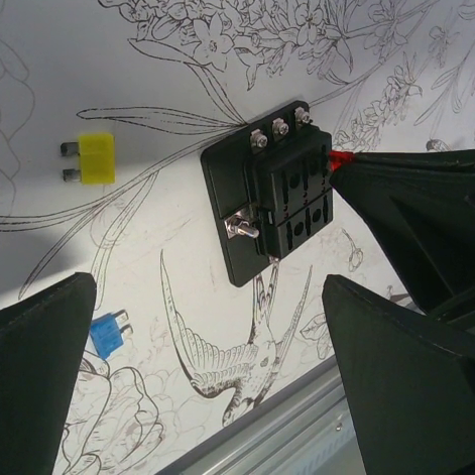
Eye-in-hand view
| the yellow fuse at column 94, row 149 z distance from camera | 14.5 cm |
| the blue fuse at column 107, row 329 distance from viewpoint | 17.8 cm |
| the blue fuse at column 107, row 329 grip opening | 1.9 cm |
